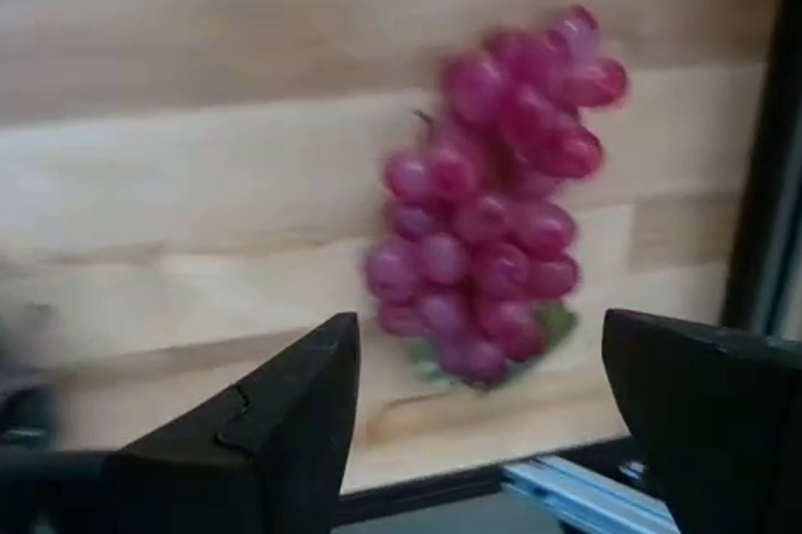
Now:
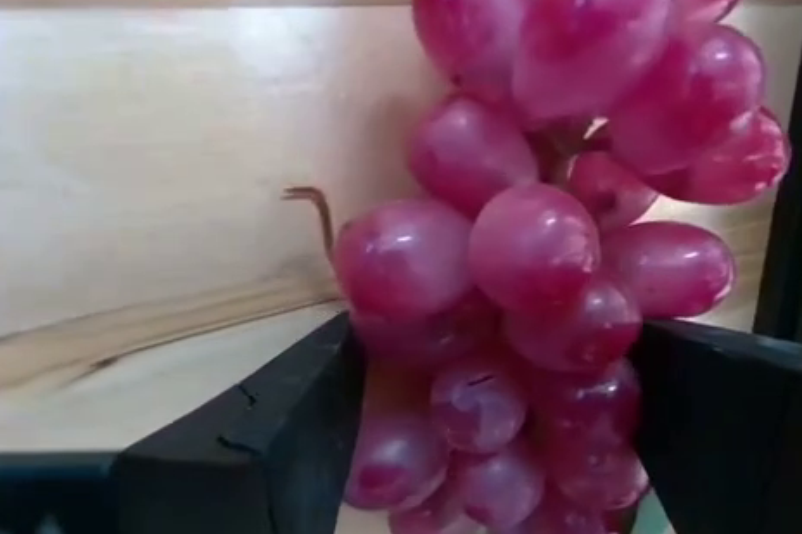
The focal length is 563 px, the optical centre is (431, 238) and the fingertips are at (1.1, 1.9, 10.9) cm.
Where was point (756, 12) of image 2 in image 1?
[719, 70]
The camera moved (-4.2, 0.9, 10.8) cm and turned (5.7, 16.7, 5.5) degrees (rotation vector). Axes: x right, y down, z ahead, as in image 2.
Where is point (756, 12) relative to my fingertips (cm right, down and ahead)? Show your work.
In image 1: (719, 70)
Lens distortion: small
Without the rotation = (719, 70) rotated by (-5.7, -16.7, -5.5) degrees = (518, 126)
Shift in x = 518 − 756 = -238 px
Pixels from centre = 518 − 431 = 87 px
Depth = (focal length × move right − pixels from centre × move ahead) ÷ shift = (563 × (-4.2) − 87 × 10.8) ÷ (-238) = (-2364.6 − 939.6) ÷ (-238) = -3304.2 ÷ (-238) = 13.9 cm
Right of the camera = (x − centre x) × depth ÷ focal length = (756 − 431) × 13.9 ÷ 563 = 8.0 cm
Down from the camera = (y − centre y) × depth ÷ focal length = (12 − 238) × 13.9 ÷ 563 = -5.6 cm
Offset = (right, down, depth) − fingertips = (8.0, -5.6, 13.9) − (1.1, 1.9, 10.9) = (6.9, -7.5, 3.0) cm
Between the fingers? no
